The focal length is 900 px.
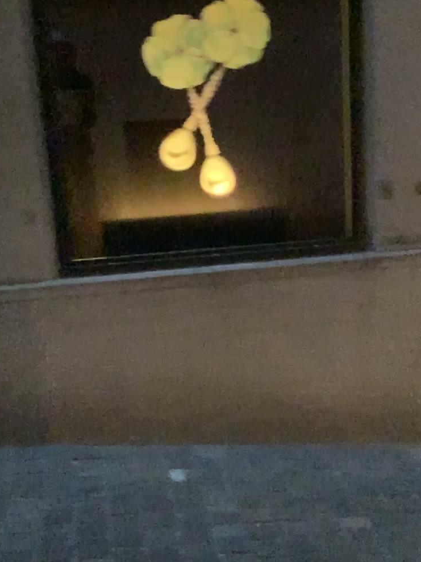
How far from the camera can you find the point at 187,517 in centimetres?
296

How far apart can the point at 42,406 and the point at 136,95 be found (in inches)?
48.3

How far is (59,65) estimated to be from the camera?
328cm

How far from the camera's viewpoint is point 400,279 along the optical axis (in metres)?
3.54

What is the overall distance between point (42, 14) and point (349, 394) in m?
1.86

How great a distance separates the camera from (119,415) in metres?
3.50

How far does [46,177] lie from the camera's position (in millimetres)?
3325

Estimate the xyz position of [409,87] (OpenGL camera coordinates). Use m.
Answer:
(0.76, 0.74, -3.43)

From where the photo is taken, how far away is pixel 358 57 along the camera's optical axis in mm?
3412

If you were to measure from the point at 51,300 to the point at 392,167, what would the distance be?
55.2 inches

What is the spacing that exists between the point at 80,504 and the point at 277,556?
0.69m

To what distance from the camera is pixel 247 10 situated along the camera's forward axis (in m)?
3.54

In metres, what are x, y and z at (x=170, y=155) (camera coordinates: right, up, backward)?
(-0.15, 0.47, -3.41)

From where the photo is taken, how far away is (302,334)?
11.6 feet

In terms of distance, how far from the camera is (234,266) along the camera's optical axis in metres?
3.45

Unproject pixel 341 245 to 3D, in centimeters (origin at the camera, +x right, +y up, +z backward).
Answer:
(51, 14, -352)
